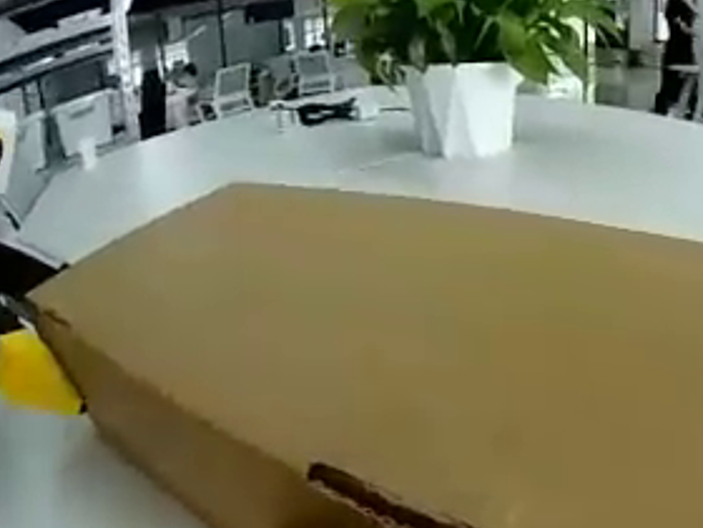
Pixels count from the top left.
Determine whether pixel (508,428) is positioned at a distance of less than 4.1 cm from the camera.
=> no
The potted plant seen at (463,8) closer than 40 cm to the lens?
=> no
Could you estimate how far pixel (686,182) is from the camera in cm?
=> about 51.8 cm
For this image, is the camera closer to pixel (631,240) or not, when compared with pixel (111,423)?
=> yes
